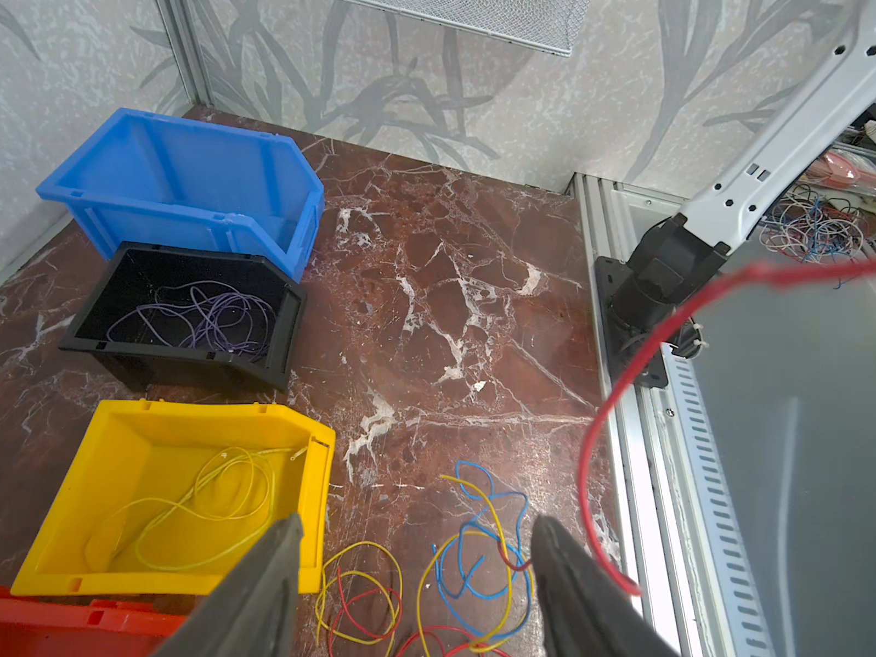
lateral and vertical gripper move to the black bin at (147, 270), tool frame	left: 11.2 inches, down: 1.6 inches
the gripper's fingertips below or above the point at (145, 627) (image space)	above
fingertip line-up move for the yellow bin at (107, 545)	left: 9.5 inches, down: 7.3 inches
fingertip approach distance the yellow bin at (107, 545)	4.9 inches
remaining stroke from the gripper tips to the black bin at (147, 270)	12.4 inches
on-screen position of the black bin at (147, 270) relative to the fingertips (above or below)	above
